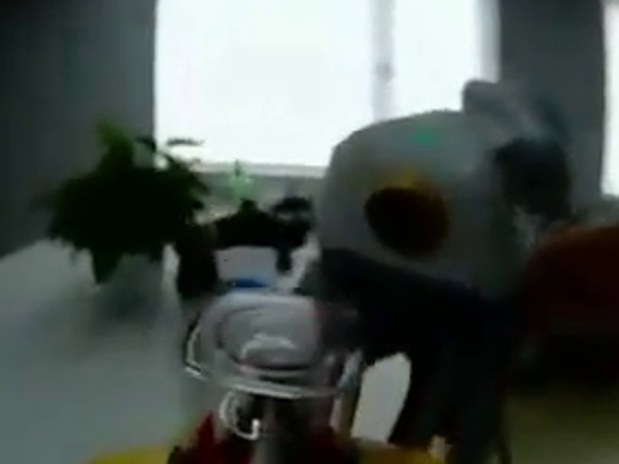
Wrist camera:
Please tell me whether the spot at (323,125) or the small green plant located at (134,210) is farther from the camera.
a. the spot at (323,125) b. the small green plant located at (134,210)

a

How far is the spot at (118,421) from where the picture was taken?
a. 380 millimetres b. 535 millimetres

b

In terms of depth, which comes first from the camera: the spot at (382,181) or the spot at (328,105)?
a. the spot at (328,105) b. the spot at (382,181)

b

